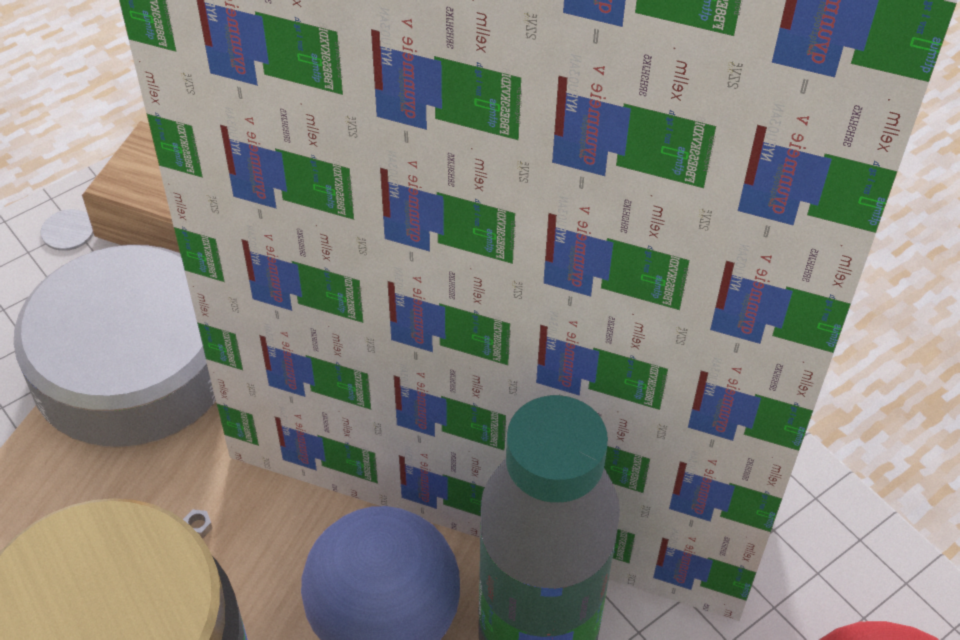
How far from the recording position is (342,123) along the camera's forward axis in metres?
0.387

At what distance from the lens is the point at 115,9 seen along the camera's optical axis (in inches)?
66.71

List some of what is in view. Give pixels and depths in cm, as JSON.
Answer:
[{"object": "can", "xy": [115, 348], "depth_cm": 55.3}, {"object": "nut", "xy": [199, 516], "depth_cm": 54.4}]

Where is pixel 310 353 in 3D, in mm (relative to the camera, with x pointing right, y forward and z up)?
(-59, 483, -12)

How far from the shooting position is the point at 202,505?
0.550m

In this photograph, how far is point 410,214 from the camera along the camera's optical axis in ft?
1.334

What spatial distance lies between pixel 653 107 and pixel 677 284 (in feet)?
0.211

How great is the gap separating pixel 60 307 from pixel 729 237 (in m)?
0.309

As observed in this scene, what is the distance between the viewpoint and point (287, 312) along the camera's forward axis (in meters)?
0.468

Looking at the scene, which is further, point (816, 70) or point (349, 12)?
point (349, 12)

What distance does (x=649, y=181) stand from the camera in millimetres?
363

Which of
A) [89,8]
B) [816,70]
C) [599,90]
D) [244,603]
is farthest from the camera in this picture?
[89,8]

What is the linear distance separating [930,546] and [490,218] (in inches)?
10.03

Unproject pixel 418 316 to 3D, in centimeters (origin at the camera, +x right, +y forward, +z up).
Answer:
(-2.0, 44.4, 0.1)

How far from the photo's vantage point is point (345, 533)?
48.2 cm

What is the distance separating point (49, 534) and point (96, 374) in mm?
175

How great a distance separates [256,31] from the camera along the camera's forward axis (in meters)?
0.371

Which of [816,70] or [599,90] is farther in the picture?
[599,90]
